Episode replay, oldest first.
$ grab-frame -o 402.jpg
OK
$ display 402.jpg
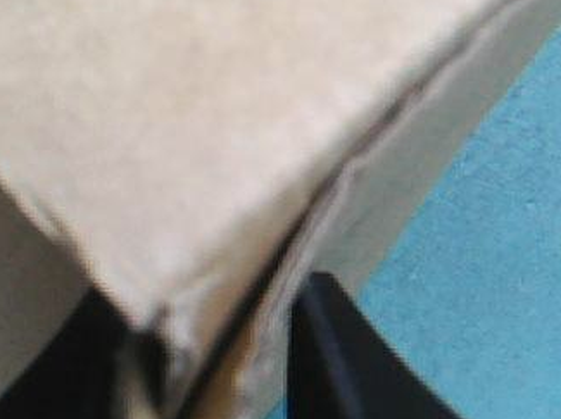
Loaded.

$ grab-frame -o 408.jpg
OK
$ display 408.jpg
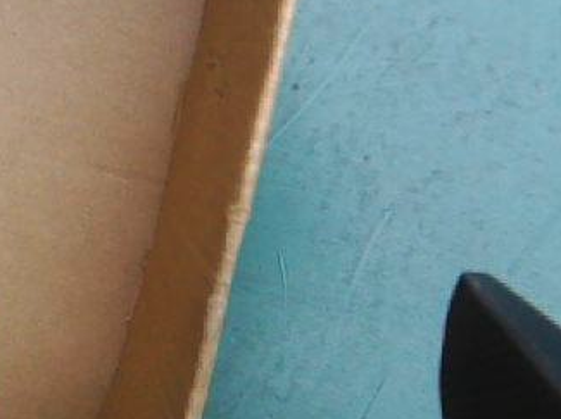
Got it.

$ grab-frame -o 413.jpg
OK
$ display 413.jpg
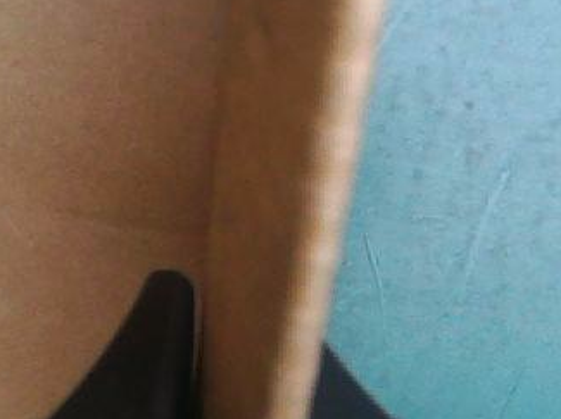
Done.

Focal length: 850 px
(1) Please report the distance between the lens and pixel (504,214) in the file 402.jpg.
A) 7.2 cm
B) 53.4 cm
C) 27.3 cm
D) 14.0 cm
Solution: C
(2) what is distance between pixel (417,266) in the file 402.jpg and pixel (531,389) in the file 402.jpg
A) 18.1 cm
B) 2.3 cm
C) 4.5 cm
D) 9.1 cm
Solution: C
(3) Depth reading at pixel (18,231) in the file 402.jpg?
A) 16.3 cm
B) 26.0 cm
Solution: B
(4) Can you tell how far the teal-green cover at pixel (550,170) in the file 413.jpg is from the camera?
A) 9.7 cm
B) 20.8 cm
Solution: B
